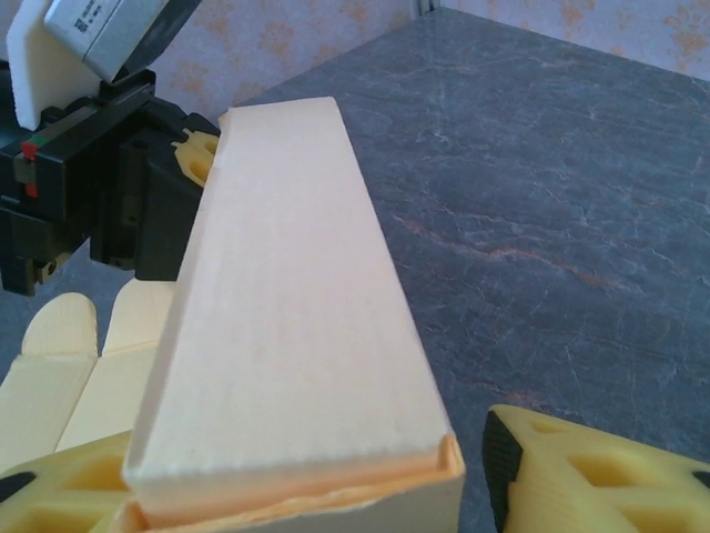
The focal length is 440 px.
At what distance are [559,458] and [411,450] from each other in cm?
2.9

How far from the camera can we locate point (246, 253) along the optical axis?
0.083 meters

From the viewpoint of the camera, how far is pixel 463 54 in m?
0.548

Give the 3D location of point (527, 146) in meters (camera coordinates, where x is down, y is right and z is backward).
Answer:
(-0.107, 0.154, -0.396)

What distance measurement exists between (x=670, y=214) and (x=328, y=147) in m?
0.294

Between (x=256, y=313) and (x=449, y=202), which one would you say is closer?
(x=256, y=313)

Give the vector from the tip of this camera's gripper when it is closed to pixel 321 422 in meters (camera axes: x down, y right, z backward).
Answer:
(-0.015, -0.005, 0.038)

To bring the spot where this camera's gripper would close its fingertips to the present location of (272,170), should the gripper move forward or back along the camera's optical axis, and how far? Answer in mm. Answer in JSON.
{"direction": "forward", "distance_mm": 19}

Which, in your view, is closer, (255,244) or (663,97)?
(255,244)

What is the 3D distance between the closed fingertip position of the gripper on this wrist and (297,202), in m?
0.051

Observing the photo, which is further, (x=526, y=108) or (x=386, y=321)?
(x=526, y=108)

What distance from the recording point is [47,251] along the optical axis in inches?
5.92

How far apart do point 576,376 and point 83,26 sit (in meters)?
0.275

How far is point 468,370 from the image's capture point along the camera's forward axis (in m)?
0.266

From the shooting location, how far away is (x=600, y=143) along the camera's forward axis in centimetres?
37.5

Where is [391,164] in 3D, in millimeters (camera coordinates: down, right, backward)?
(-96, 31, -427)

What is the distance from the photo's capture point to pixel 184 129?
0.182 m

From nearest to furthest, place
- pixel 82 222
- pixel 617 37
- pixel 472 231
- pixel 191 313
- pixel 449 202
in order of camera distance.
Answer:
pixel 191 313
pixel 82 222
pixel 472 231
pixel 449 202
pixel 617 37

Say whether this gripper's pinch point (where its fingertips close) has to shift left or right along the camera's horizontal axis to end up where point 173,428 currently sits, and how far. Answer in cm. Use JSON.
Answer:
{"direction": "left", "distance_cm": 2.3}

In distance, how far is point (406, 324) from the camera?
0.071 metres

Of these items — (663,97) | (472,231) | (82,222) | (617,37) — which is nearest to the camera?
(82,222)

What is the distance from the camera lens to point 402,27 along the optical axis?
2.160 ft

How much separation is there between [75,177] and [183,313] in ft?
0.341

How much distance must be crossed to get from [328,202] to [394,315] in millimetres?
38

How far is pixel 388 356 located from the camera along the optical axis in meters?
0.065

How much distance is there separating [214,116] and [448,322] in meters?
0.517

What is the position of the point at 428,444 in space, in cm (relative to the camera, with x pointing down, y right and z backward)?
(2.3, 0.9, -5.4)
